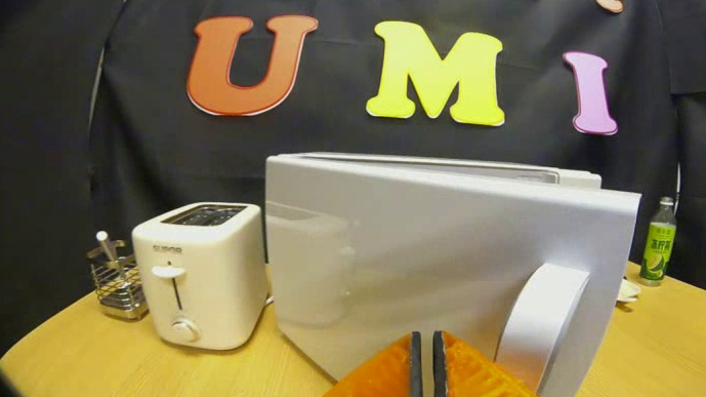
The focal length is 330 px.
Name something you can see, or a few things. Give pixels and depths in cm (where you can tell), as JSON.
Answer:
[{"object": "white toaster", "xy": [198, 273], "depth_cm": 29.8}, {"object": "curved handle", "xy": [540, 319], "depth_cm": 10.1}, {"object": "wire basket", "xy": [116, 286]}]

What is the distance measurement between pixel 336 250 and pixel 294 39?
2.208 feet

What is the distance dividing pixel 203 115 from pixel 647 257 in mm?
1018

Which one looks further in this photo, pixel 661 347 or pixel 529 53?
pixel 529 53

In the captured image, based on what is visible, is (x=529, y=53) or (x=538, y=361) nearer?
(x=538, y=361)

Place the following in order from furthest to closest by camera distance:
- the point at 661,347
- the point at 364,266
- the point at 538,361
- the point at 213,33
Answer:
the point at 213,33
the point at 661,347
the point at 364,266
the point at 538,361

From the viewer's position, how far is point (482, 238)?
5.55 inches

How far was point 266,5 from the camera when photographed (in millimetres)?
681

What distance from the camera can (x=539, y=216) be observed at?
12.2cm

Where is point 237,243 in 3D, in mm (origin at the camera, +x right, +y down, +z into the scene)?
(-132, 56, 349)

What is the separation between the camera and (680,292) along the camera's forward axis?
0.351 metres

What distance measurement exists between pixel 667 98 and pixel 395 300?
1229 mm

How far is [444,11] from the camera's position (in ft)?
2.297

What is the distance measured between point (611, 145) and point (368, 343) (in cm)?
91.7

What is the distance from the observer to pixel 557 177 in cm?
31.8

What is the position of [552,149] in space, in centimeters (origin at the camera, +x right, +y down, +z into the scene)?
(50.2, -14.6, 71.3)

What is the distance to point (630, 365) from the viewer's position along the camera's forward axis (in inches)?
8.74

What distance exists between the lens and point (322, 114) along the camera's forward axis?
71.4cm
